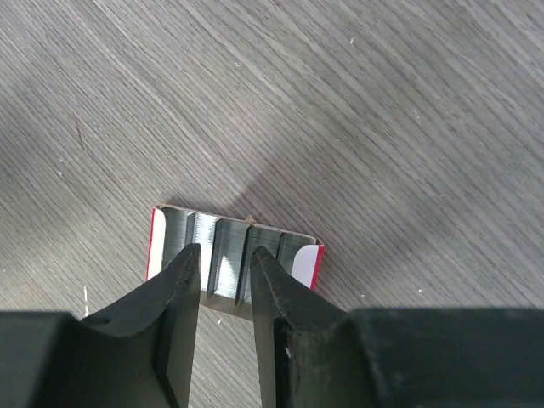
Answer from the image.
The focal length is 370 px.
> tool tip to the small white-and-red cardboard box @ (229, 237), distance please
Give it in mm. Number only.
8
